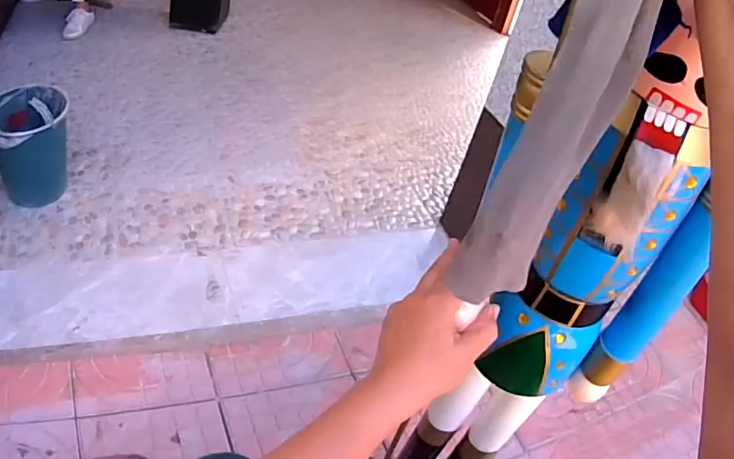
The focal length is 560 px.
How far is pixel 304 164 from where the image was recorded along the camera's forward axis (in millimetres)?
1736

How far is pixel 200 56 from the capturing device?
6.982ft

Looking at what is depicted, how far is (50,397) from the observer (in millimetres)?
952

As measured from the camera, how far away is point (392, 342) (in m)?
0.431

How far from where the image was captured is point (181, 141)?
5.566 feet

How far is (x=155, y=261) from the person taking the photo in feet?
4.269

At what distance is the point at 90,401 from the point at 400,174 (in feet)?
3.855

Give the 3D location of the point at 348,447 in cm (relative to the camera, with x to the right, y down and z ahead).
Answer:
(-1.3, 15.7, 38.1)

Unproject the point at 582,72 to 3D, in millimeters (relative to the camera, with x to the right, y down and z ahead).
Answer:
(106, -77, 254)

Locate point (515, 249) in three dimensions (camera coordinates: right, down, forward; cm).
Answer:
(9.5, 1.3, 34.9)

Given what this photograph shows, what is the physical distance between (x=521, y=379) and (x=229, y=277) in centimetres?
92.6

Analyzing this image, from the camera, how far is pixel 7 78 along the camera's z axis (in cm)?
173.6

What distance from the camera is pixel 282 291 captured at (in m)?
1.322

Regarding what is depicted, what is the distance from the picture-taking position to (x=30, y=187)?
1242 millimetres
